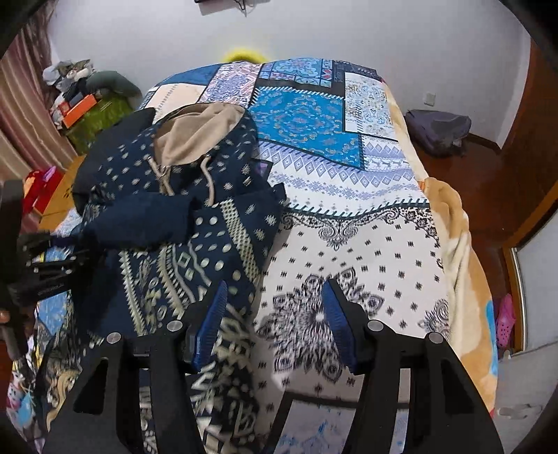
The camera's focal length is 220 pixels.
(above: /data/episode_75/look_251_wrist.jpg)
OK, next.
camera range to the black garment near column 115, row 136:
0.35 metres.
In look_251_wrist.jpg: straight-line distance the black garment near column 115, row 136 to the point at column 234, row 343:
0.48 metres.
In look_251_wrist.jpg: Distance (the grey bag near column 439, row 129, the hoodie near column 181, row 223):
1.35 metres.
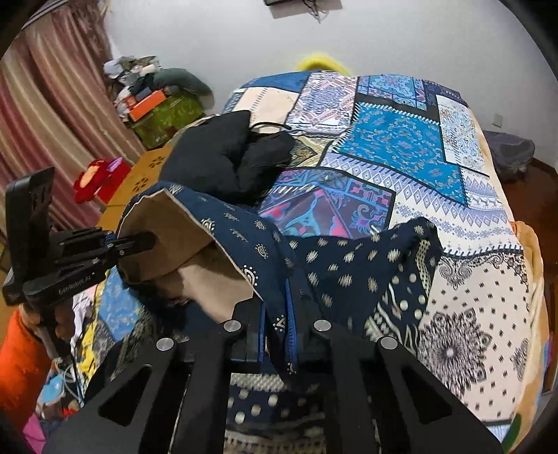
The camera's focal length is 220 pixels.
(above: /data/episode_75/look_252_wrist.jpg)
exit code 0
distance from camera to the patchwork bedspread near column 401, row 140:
0.36 metres.
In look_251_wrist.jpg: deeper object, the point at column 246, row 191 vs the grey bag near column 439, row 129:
The grey bag near column 439, row 129.
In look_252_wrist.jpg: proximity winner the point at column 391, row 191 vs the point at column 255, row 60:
The point at column 391, row 191.
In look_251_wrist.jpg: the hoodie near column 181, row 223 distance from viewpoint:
0.22 metres.
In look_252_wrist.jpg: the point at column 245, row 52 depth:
1.04 metres.
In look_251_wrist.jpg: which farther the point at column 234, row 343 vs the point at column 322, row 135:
The point at column 322, row 135.
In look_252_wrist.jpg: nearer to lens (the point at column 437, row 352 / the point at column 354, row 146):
The point at column 437, row 352.
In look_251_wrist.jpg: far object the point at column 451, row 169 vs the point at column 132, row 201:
The point at column 451, row 169.
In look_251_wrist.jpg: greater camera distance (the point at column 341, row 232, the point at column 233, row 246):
The point at column 341, row 232.
